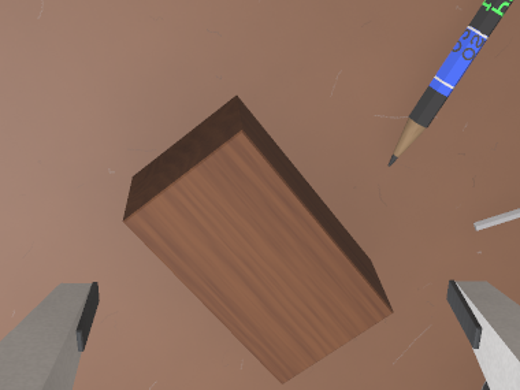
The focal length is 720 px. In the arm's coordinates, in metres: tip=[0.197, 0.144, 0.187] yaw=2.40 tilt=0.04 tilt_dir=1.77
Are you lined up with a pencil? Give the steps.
Pencil: at (485, 22)
Where the gripper would land: (248, 146)
Gap right in the image ≈ 0.086 m
Gap up in the image ≈ 0.033 m
Image right, in the arm's axes = (cos(yaw), sin(yaw)) = (cos(2.40), sin(2.40)) = (-0.737, 0.675)
Image up, in the arm's axes = (-sin(yaw), cos(yaw)) = (-0.675, -0.737)
Move = gap right · image right + gap up · image up = 0.086 · (-0.737, 0.675) + 0.033 · (-0.675, -0.737) = (-0.086, 0.034) m
New position = tip + move = (0.197, 0.144) + (-0.086, 0.034) = (0.111, 0.178) m
Distance to move = √((-0.086)² + 0.034²) = 0.092 m
Lined up (within 0.02 m)? 0.092 ≥ 0.02, so no
